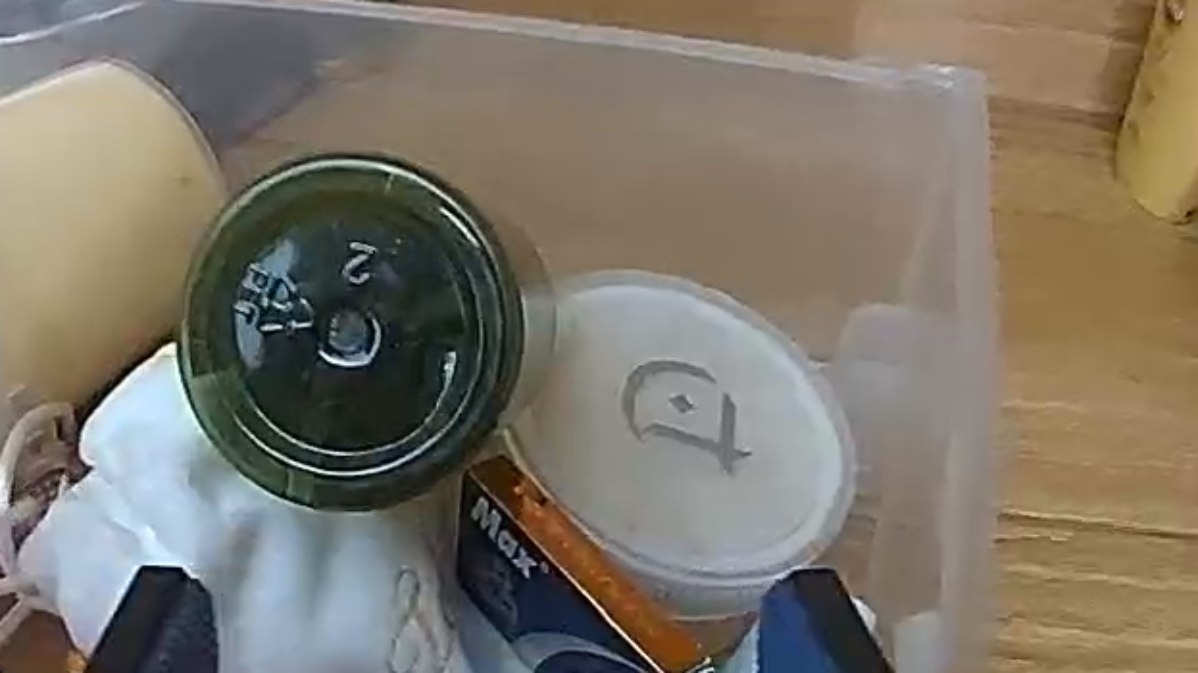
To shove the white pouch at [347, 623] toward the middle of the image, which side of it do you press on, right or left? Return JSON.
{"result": "left"}
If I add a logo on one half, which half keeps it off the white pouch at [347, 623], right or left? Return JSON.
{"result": "right"}
